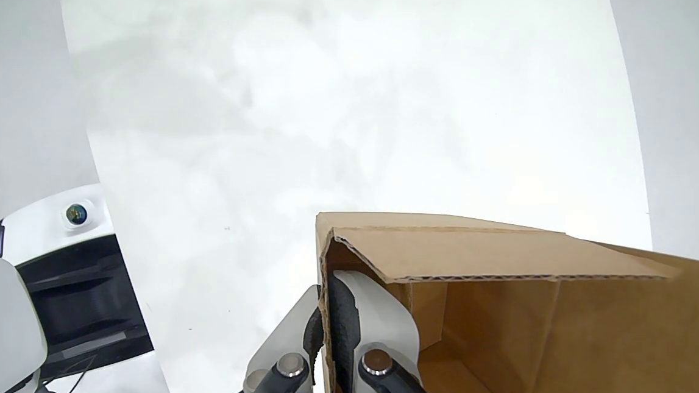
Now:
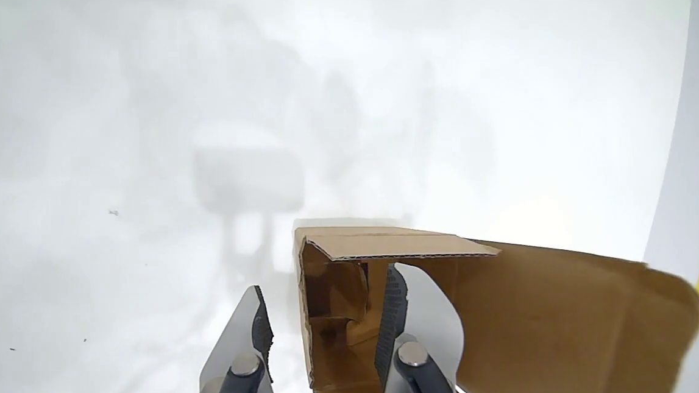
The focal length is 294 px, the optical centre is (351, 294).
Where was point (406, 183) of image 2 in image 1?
[391, 138]
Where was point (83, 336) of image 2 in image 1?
[226, 307]
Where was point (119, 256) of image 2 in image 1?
[234, 250]
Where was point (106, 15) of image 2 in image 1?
[188, 116]
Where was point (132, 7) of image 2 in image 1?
[200, 106]
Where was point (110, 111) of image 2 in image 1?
[207, 168]
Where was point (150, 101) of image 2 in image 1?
[226, 154]
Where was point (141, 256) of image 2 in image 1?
[246, 246]
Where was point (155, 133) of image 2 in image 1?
[233, 171]
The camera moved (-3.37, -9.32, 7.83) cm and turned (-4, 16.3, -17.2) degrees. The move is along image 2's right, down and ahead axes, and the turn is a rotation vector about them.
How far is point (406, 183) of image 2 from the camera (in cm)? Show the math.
Match in image 1: (391, 138)
Lens distortion: small
Corrected for the turn = (391, 138) rotated by (4, -16.3, 17.2) degrees = (357, 121)
Shift in y = 121 − 183 = -62 px
Pixels from centre = 121 − 294 = -173 px
Depth = (focal length × move down − pixels from centre × move ahead) / shift = (294 × (-9.32) − (-173) × 7.83) / (-62) = (-2740.08 − (-1354.59)) / (-62) = -1385.49 / (-62) = 22.3 cm
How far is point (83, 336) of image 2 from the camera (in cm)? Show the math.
Match in image 1: (226, 307)
Lens distortion: too large to triangulate
Depth by eye ≈ 20.6 cm
